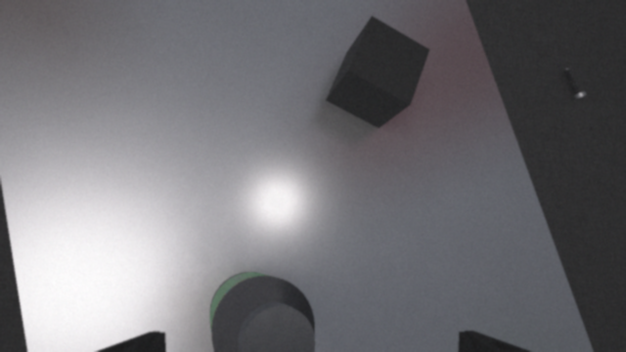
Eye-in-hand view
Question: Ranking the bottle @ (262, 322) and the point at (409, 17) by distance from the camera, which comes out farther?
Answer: point at (409, 17)

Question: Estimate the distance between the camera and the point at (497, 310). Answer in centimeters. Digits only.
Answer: 30.6

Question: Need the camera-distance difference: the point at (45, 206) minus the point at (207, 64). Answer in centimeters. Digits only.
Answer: -5.0

